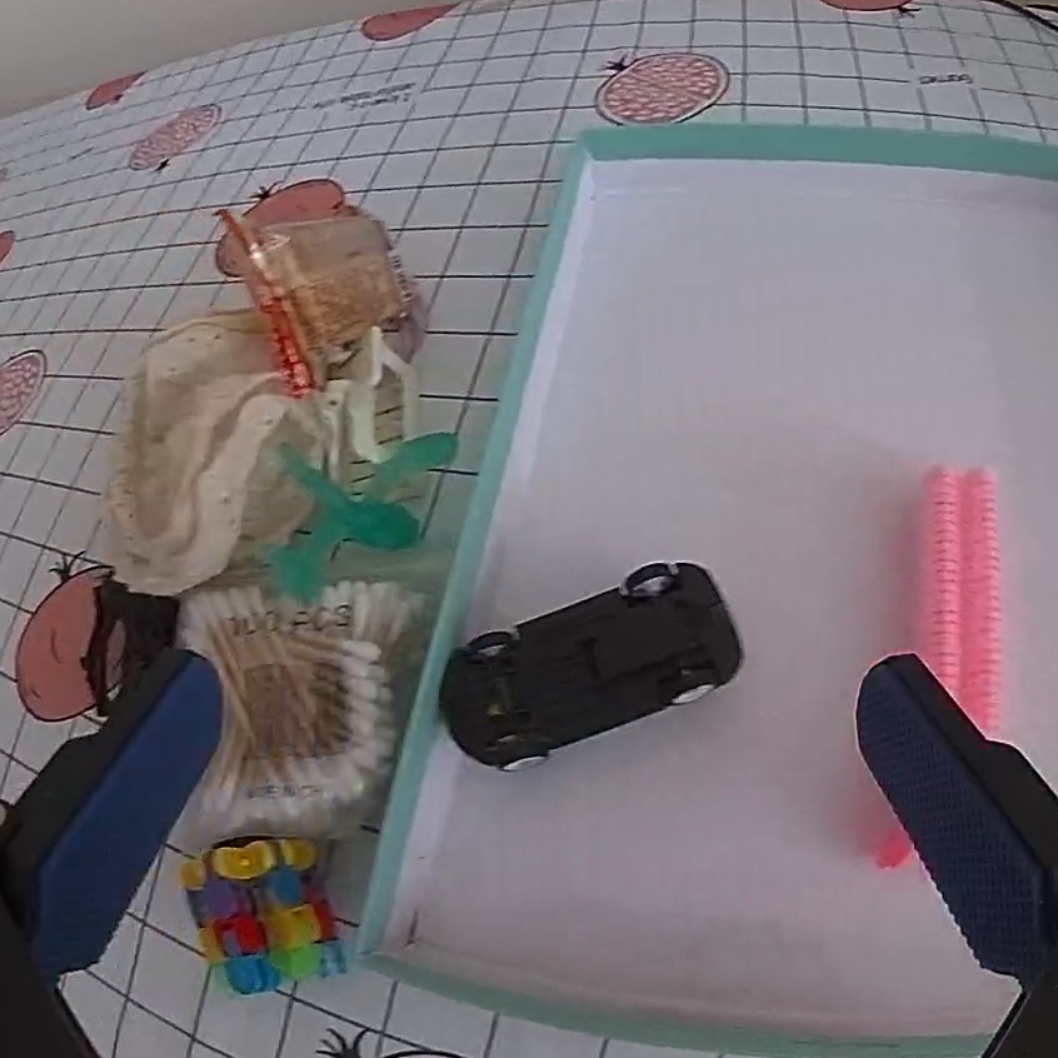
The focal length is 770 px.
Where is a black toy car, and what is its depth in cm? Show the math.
Position in the image: (647, 645)
Endpoints: (449, 726), (726, 609)
Apparent size = √((726 - 449)² + (726 - 609)²) = 301 px
True size ≈ 7.2 cm
Distance from the camera = focal length · true size / apparent size = 770 · 7.2 / 301 = 18.4 cm
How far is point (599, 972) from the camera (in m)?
0.155
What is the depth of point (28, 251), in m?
0.421
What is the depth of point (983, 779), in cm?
7.0
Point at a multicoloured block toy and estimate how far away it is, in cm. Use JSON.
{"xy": [265, 923], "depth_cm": 15.5}
